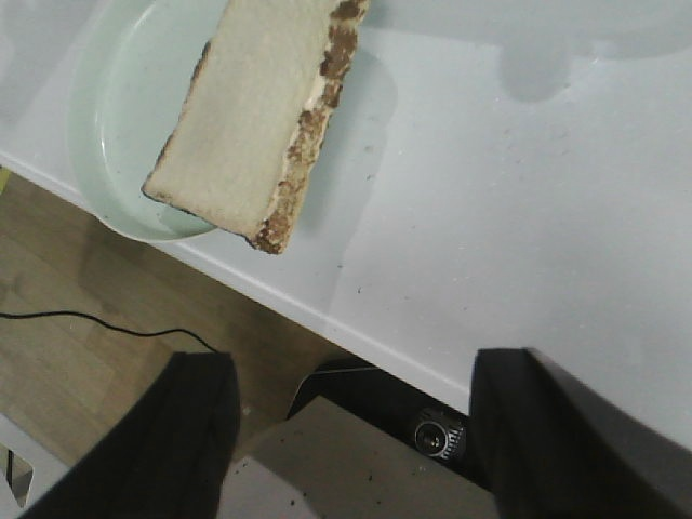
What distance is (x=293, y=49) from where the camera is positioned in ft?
0.791

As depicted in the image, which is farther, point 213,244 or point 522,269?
point 213,244

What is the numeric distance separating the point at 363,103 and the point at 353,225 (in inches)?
2.53

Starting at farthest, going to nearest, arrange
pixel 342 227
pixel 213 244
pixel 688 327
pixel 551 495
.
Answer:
pixel 213 244
pixel 342 227
pixel 688 327
pixel 551 495

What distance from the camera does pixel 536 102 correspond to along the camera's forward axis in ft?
0.779

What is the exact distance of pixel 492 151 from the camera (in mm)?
241

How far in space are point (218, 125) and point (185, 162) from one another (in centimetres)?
2.6

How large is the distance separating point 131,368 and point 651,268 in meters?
1.334

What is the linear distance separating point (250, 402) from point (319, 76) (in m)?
1.048

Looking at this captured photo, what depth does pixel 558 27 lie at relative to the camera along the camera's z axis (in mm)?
241

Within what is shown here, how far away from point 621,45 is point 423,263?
0.124 metres

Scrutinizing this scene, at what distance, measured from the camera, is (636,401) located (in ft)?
0.654

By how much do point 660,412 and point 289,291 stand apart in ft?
0.541

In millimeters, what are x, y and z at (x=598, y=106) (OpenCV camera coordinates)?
(108, -59, 226)

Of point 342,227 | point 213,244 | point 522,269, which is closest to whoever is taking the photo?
point 522,269

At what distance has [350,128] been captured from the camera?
0.895 feet

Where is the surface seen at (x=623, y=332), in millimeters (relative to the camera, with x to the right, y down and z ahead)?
(107, 33, 206)

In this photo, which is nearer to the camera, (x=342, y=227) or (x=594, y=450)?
(x=594, y=450)

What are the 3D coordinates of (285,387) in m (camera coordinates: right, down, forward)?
(-0.122, 0.302, 1.143)

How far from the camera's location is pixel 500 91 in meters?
0.245

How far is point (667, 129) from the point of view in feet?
0.702

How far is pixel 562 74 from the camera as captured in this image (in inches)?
9.27

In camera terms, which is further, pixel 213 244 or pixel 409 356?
pixel 213 244
